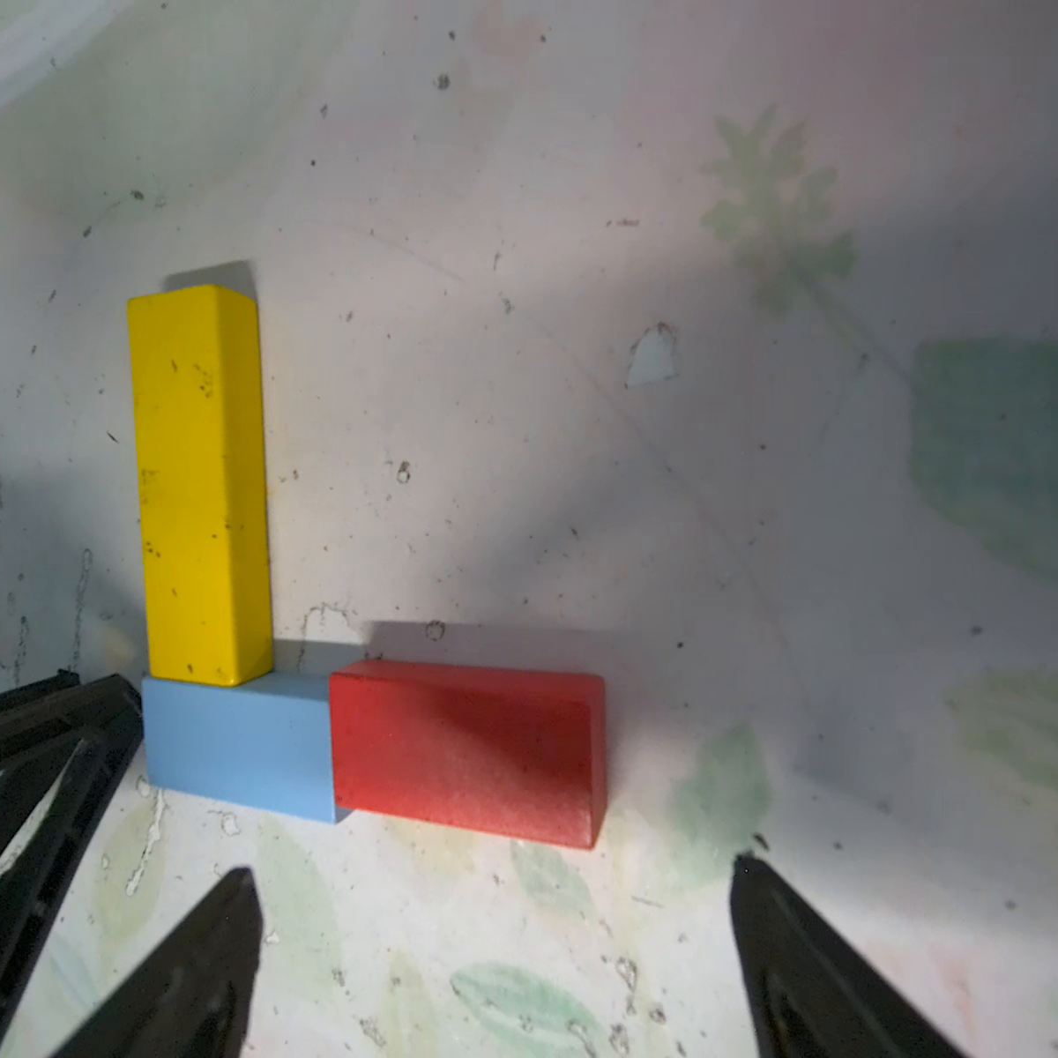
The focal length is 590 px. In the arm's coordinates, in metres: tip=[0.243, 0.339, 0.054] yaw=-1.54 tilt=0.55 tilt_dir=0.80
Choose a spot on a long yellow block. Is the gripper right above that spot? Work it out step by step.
Long yellow block: at (198, 485)
Where the gripper would land: (529, 807)
Error right in the image ≈ -0.083 m
Error up in the image ≈ 0.059 m
Image right, in the arm's axes = (cos(yaw), sin(yaw)) = (cos(-1.54), sin(-1.54)) = (0.031, -1.000)
Image up, in the arm's axes = (-sin(yaw), cos(yaw)) = (1.000, 0.031)
Move = error right × image right + error up × image up = -0.083 × (0.031, -1.000) + 0.059 × (1.000, 0.031) = (0.056, 0.085) m
New position = tip + move = (0.243, 0.339) + (0.056, 0.085) = (0.299, 0.424) m
Length of the move = √(0.056² + 0.085²) = 0.102 m
Lined up (within 0.02 m)? 0.102 ≥ 0.02, so no
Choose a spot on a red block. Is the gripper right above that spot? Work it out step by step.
Red block: at (465, 751)
Where the gripper would land: (529, 807)
Error right in the image ≈ -0.014 m
Error up in the image ≈ 0.008 m
Image right, in the arm's axes = (cos(yaw), sin(yaw)) = (cos(-1.54), sin(-1.54)) = (0.031, -1.000)
Image up, in the arm's axes = (-sin(yaw), cos(yaw)) = (1.000, 0.031)
Move = error right × image right + error up × image up = -0.014 × (0.031, -1.000) + 0.008 × (1.000, 0.031) = (0.008, 0.014) m
New position = tip + move = (0.243, 0.339) + (0.008, 0.014) = (0.251, 0.353) m
Length of the move = √(0.008² + 0.014²) = 0.016 m
Lined up (within 0.02 m)? 0.016 < 0.02, so yes
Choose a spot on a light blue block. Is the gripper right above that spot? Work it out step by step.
Light blue block: at (234, 751)
Where the gripper would land: (529, 807)
Error right in the image ≈ -0.075 m
Error up in the image ≈ -0.002 m
Image right, in the arm's axes = (cos(yaw), sin(yaw)) = (cos(-1.54), sin(-1.54)) = (0.031, -1.000)
Image up, in the arm's axes = (-sin(yaw), cos(yaw)) = (1.000, 0.031)
Move = error right × image right + error up × image up = -0.075 × (0.031, -1.000) + (-0.002) × (1.000, 0.031) = (-0.004, 0.075) m
New position = tip + move = (0.243, 0.339) + (-0.004, 0.075) = (0.239, 0.414) m
Length of the move = √((-0.004)² + 0.075²) = 0.075 m
Lined up (within 0.02 m)? 0.075 ≥ 0.02, so no
